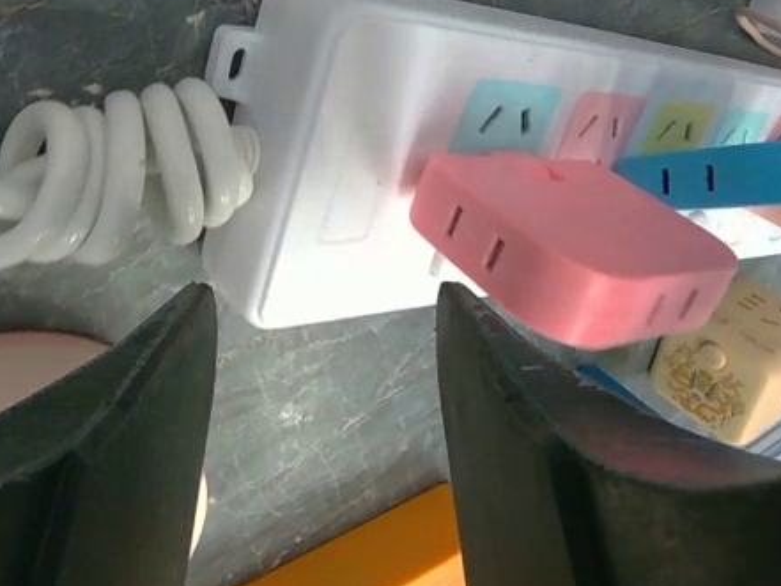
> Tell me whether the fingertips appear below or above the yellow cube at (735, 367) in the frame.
above
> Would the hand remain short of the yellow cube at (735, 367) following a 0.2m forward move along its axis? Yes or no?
no
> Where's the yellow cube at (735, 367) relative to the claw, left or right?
right
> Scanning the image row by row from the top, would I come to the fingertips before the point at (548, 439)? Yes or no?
yes
